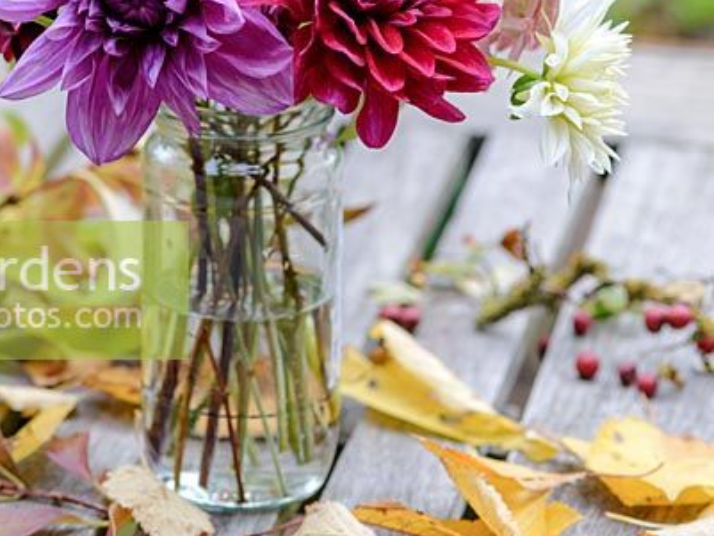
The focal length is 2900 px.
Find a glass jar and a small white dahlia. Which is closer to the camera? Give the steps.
Glass jar: pixel (246, 307), depth ≈ 107.4 cm
Small white dahlia: pixel (579, 77), depth ≈ 97.3 cm
Comparison: 97.3 < 107.4
Closer to the camera: small white dahlia
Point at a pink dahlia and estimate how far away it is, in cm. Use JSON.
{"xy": [139, 0], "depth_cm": 93.7}
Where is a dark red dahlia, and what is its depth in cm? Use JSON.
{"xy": [378, 2], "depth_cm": 94.2}
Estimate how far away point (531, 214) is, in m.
1.350
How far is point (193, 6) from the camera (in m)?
0.945
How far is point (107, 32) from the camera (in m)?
0.939
